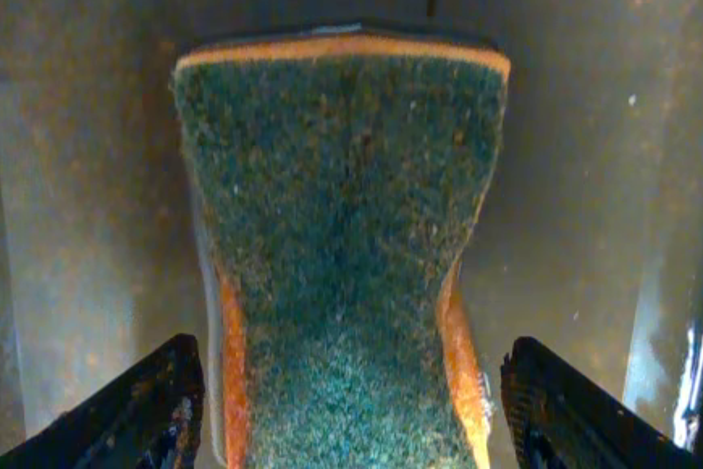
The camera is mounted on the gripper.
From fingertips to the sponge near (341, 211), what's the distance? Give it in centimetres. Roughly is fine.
3 centimeters
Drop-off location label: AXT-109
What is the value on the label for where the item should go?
The drop-off location label is AXT-109.
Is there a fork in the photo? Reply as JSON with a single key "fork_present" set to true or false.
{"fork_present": false}
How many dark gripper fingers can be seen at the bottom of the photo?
Two fingers
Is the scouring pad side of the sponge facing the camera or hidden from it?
The scouring pad side is facing the camera.
